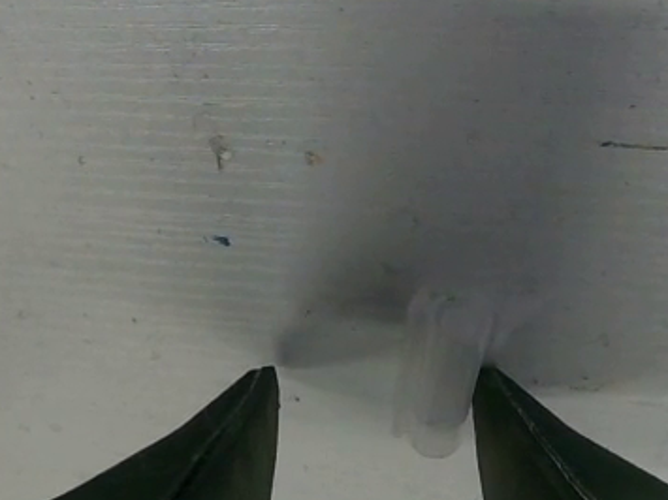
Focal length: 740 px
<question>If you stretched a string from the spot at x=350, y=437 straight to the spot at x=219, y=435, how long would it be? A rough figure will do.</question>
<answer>6 cm</answer>
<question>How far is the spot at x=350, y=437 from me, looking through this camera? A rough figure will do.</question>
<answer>17 cm</answer>
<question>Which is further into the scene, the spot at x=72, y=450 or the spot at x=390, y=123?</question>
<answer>the spot at x=72, y=450</answer>
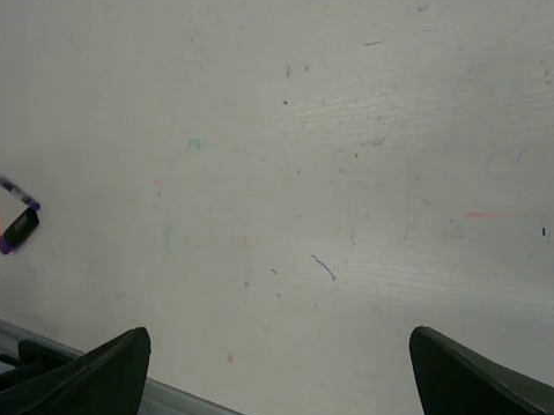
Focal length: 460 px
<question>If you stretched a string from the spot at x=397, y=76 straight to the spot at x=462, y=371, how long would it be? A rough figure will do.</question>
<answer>20 cm</answer>
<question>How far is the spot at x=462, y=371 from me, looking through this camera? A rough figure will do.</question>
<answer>10 cm</answer>
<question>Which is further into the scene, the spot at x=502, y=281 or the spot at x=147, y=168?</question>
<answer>the spot at x=147, y=168</answer>
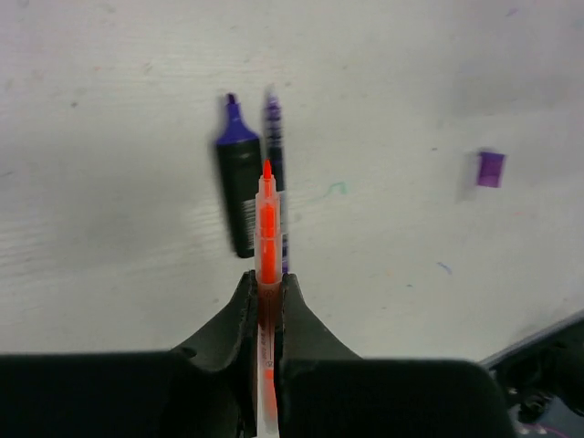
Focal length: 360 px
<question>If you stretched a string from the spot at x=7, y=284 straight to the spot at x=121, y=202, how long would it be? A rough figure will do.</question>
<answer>7 cm</answer>
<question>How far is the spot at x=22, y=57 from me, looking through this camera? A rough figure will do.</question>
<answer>16 cm</answer>
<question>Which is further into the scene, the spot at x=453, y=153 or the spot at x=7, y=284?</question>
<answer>the spot at x=453, y=153</answer>
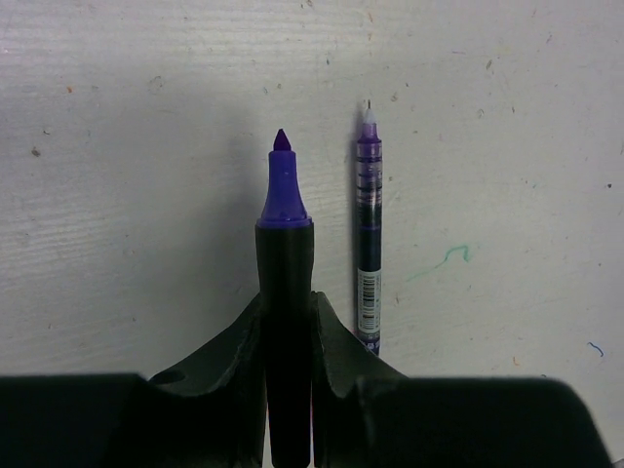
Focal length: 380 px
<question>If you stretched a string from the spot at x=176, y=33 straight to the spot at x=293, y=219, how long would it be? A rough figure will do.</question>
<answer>7 cm</answer>
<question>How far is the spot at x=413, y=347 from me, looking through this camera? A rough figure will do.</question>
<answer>19 cm</answer>
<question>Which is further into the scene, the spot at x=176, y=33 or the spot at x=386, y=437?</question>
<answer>the spot at x=176, y=33</answer>
